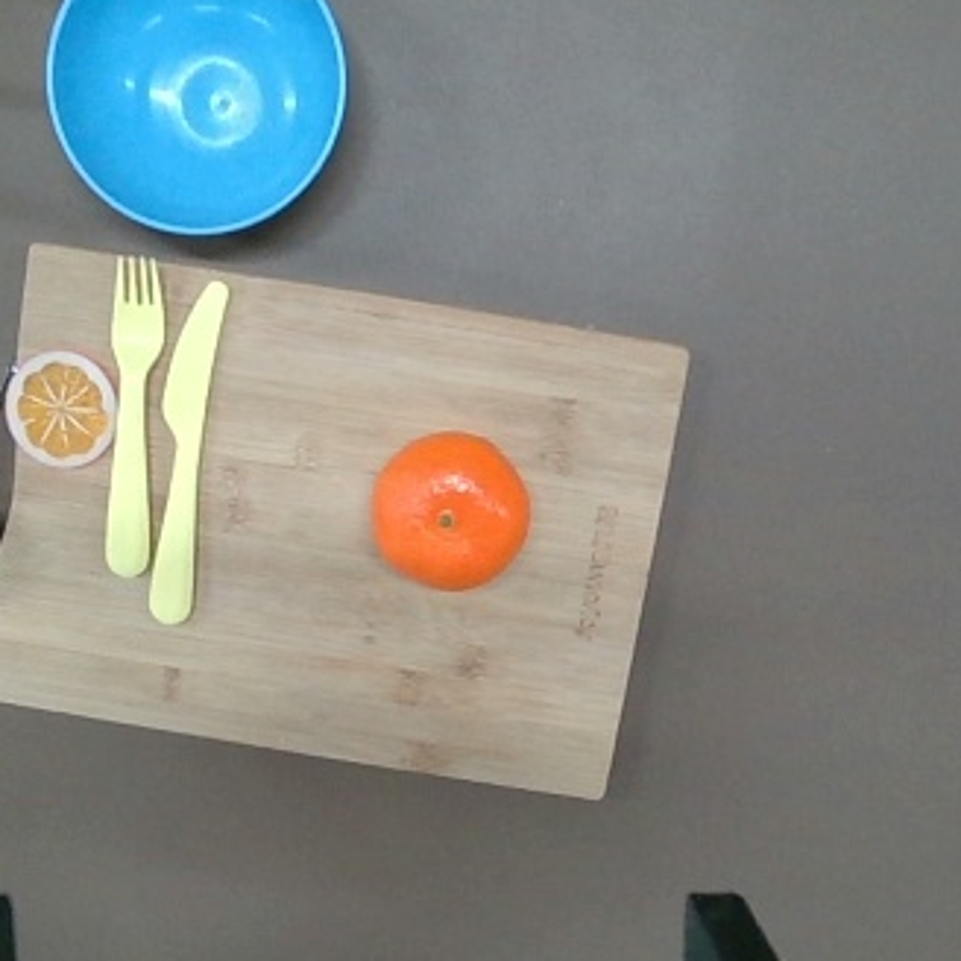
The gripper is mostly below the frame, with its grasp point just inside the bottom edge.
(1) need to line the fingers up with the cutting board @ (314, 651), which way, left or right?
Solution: left
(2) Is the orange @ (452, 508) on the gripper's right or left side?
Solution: right
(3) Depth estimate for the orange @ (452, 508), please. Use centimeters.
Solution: 51.0
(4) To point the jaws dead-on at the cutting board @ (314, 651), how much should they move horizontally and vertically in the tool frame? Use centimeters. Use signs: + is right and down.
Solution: (-4.7, 5.7)
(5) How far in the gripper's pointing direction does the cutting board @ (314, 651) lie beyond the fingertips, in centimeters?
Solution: 41.5
